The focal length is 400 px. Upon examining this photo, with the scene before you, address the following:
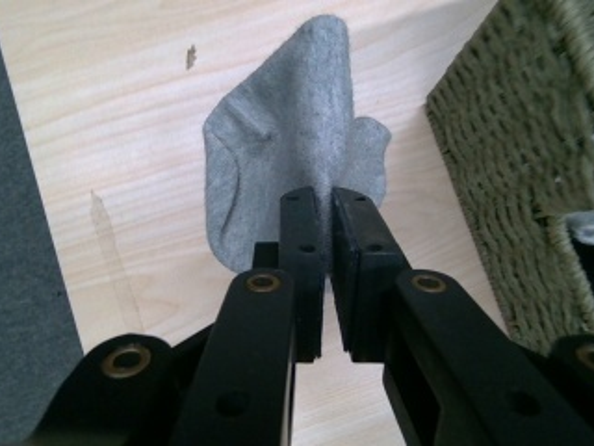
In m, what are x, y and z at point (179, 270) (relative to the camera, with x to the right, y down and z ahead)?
(-0.070, 0.028, 0.240)

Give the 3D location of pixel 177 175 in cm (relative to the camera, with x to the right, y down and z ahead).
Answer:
(-7.3, -2.9, 24.6)

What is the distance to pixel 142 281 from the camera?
239 mm

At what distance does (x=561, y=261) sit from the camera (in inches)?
7.06

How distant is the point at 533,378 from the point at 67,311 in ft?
3.225

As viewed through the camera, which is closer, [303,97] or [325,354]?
[303,97]

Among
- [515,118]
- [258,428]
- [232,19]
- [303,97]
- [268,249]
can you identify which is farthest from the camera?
[232,19]

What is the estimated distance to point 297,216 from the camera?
101 millimetres

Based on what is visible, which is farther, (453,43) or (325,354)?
(453,43)

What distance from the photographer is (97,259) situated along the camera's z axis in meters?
0.239

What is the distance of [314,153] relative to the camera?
0.418 ft

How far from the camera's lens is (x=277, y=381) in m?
0.054

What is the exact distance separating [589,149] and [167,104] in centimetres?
21.9

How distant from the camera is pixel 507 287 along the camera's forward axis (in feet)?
0.741

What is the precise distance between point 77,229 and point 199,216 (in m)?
0.074

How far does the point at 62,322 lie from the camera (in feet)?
2.831

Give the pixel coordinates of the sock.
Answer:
(292,147)

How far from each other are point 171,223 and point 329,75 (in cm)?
15.2
